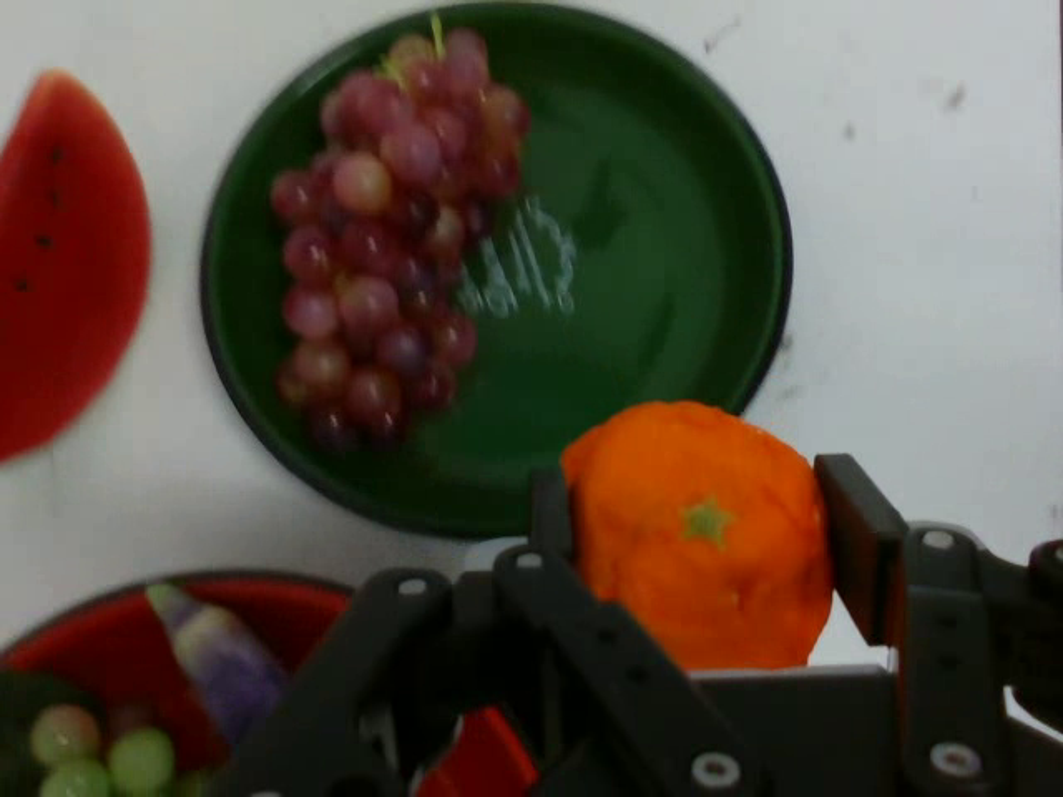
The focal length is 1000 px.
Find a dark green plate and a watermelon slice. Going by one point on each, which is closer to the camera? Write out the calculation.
Dark green plate: pixel (665, 216), depth ≈ 40.7 cm
Watermelon slice: pixel (67, 266), depth ≈ 36.5 cm
Comparison: 36.5 < 40.7
Closer: watermelon slice
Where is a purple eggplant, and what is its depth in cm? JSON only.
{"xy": [226, 656], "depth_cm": 32.4}
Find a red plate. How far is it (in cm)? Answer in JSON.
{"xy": [100, 625], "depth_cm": 33.9}
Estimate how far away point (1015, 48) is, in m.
0.428
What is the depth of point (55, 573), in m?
0.382
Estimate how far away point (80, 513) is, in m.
0.388
